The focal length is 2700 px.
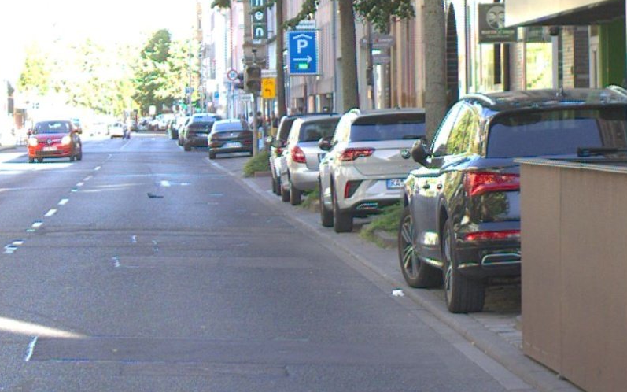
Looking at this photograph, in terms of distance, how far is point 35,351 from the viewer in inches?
658

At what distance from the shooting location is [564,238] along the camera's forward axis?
16.1 meters

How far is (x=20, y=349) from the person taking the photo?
16.9 m

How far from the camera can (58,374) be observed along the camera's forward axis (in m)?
15.2

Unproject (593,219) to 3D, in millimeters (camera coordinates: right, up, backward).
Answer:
(1549, -126, -15044)

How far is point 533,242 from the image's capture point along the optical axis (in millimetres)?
19724

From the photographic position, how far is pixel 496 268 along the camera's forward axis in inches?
778

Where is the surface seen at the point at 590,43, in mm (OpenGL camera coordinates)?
(4278, 2343, -41944)

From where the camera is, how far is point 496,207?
65.1 ft

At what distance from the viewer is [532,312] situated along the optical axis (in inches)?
784

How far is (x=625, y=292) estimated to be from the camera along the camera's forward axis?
13.8 m
